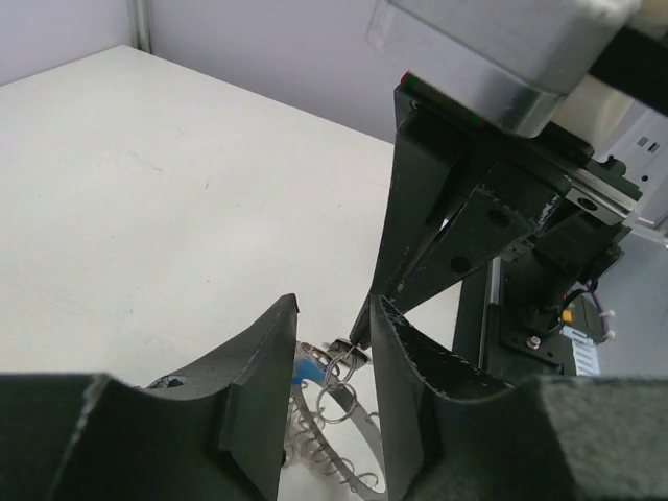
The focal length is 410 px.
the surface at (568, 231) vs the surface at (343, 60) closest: the surface at (568, 231)
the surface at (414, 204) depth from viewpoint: 151 millimeters
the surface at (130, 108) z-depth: 614 millimeters
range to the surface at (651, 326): 518 millimeters
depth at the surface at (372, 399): 369 millimeters
